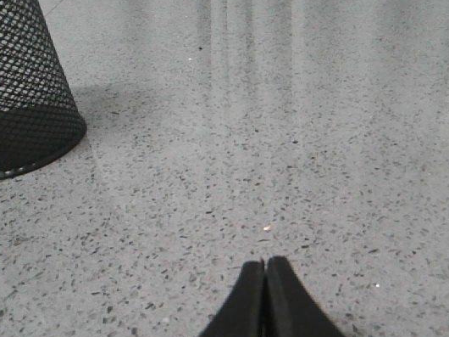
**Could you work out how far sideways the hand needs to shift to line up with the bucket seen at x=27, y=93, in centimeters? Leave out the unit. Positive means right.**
-12.8

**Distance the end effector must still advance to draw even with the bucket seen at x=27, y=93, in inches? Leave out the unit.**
5.1

